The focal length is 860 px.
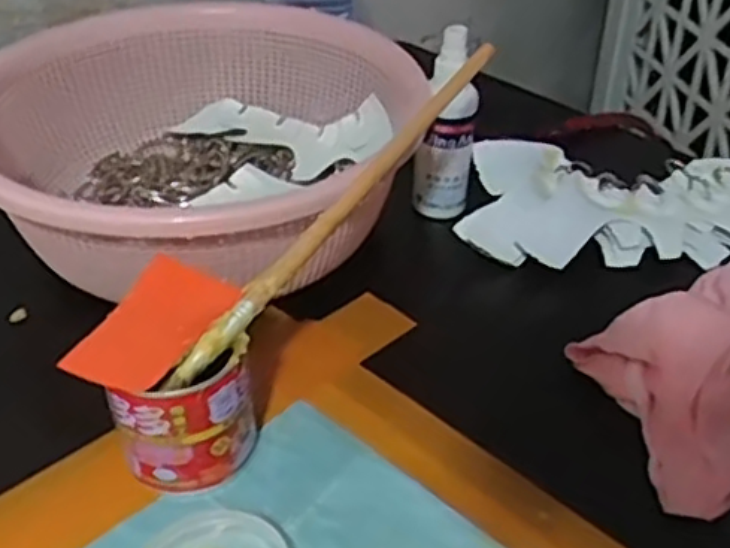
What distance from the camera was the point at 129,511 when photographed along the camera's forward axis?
1.328 ft

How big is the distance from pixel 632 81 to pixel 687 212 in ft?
1.481

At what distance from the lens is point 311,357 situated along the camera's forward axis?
19.32 inches

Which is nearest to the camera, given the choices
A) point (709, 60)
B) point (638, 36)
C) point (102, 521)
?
point (102, 521)

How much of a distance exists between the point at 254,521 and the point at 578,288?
10.86 inches

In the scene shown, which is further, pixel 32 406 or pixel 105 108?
pixel 105 108

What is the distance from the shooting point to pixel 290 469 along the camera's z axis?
423mm

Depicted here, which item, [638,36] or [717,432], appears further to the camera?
[638,36]

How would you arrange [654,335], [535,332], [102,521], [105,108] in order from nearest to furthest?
[102,521] < [654,335] < [535,332] < [105,108]

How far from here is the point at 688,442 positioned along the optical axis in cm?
42.1

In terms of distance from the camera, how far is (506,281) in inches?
22.64

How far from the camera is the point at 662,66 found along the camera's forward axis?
2.981 ft

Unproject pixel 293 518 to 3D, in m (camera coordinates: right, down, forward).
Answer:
(-0.033, 0.113, 0.399)

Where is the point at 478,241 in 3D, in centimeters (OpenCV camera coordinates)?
(7.3, -2.1, 54.7)

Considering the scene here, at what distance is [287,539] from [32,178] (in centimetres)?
33.8

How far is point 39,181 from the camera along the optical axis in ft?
1.973

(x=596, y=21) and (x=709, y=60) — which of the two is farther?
(x=596, y=21)

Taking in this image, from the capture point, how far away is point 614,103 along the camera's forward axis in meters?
1.027

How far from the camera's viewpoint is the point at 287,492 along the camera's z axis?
413 millimetres

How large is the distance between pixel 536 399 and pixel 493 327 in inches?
2.19

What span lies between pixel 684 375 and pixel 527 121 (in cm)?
30.0

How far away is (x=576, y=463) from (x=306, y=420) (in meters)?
0.205

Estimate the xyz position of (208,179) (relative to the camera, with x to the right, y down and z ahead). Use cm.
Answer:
(-11.1, -6.7, 61.4)
